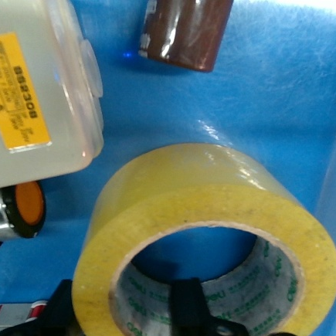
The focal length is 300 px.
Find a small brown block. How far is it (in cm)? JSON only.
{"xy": [181, 35], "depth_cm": 10.2}
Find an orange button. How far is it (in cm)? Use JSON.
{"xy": [29, 203], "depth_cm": 13.5}
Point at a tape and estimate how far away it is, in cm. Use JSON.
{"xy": [208, 231], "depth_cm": 16.8}
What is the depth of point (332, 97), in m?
0.138
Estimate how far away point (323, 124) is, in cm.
14.4
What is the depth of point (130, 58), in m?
0.127
